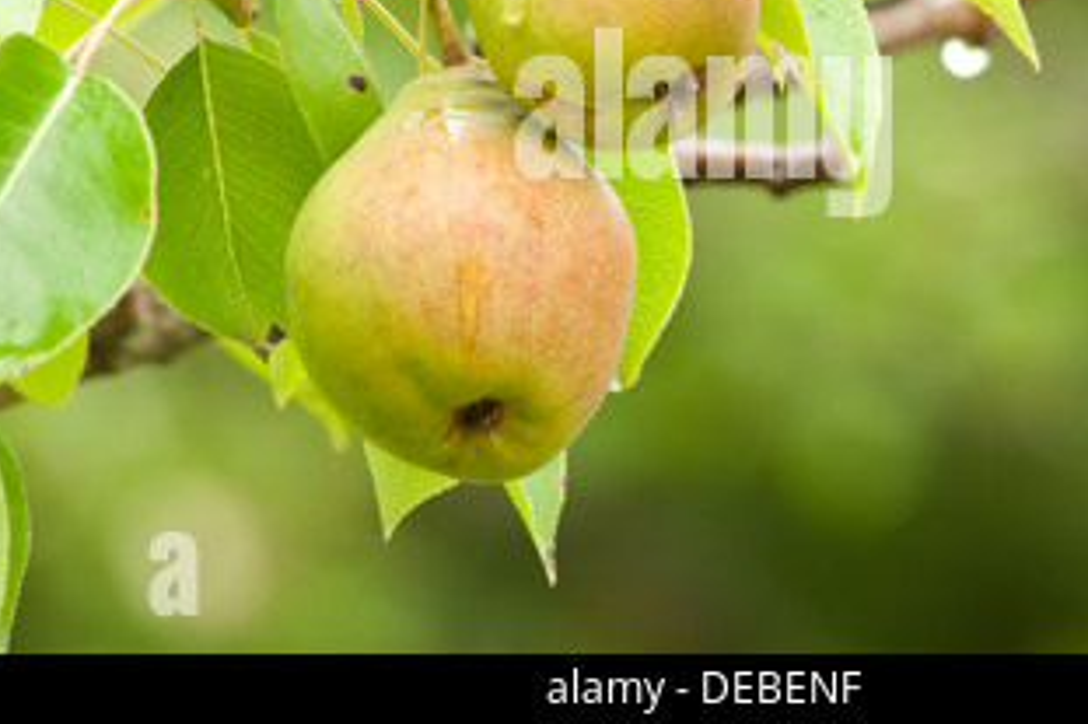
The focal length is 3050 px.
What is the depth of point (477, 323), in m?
0.529
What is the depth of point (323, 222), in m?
0.538
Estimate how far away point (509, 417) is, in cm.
54.9
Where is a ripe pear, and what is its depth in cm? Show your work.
Location: (463, 281)
Edges: (435, 75), (488, 480)
Apparent size = sqrt((488 - 435)^2 + (480 - 75)^2) = 408 px
True size ≈ 7.2 cm
Depth = focal length * true size / apparent size = 3050 * 7.2 / 408 = 53.8 cm
